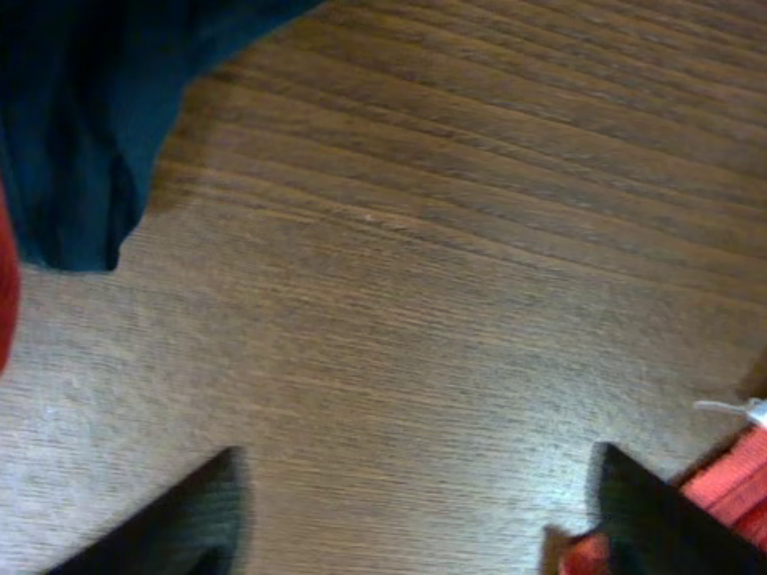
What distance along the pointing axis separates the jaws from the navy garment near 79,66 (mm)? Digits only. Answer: 27
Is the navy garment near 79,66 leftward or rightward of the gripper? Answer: left
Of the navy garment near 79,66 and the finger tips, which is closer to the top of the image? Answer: the navy garment near 79,66
